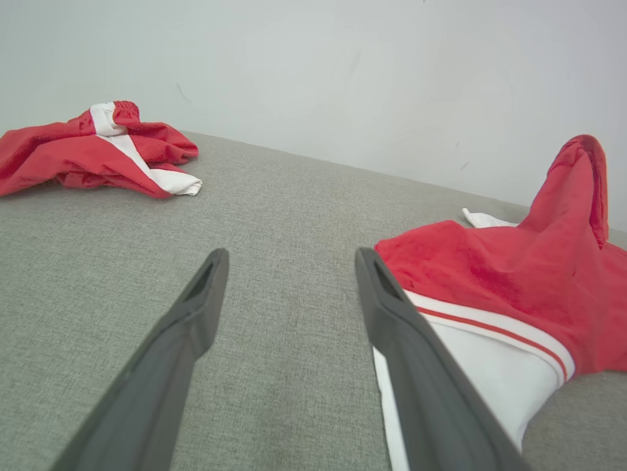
The camera sees point (153, 59) at a depth of 54.8 cm.
The camera sees point (484, 381) at a depth of 17.9 cm.
The distance of point (388, 52) from point (209, 48) is about 31.1 cm.
The vector from point (153, 59) to point (484, 381) has a length of 67.0 cm.
From the viewpoint of this photo, point (209, 48) is 53.8 cm away.
